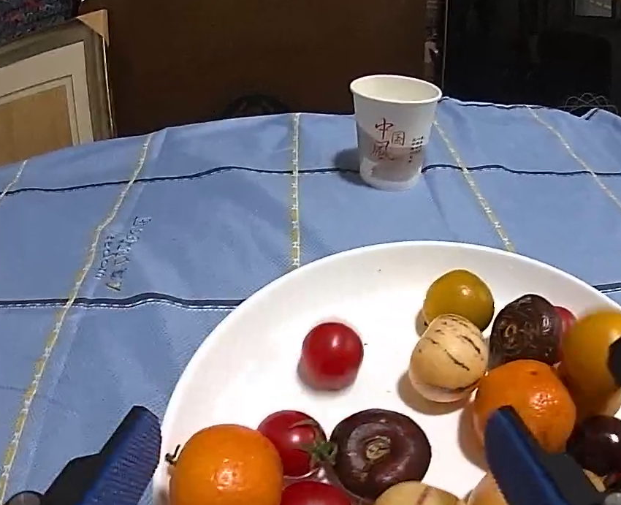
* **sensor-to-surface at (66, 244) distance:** 32.6 centimetres
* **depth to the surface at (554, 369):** 17.2 centimetres
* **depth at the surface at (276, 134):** 45.0 centimetres
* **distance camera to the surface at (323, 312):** 23.4 centimetres
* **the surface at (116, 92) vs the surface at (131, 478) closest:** The surface at (131, 478)
